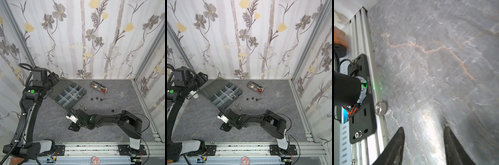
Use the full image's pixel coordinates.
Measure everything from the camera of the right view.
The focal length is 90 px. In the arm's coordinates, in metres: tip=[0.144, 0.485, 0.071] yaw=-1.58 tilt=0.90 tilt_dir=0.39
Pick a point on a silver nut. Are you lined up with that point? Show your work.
Silver nut: pixel (380, 107)
Going straight down, the gripper lands at: (438, 126)
Error right in the picture ~ -0.109 m
Error up in the picture ~ 0.028 m
Picture right, in the arm's axes = (cos(yaw), sin(yaw)) = (cos(-1.58), sin(-1.58)) = (-0.009, -1.000)
Picture up, in the arm's axes = (-sin(yaw), cos(yaw)) = (1.000, -0.009)
Move = error right * picture right + error up * picture up = -0.109 * (-0.009, -1.000) + 0.028 * (1.000, -0.009) = (0.029, 0.109) m
New position = tip + move = (0.144, 0.485) + (0.029, 0.109) = (0.173, 0.594) m
Distance to move = sqrt(0.029**2 + 0.109**2) = 0.113 m
Lined up (within 0.02 m)? 0.113 >= 0.02, so no
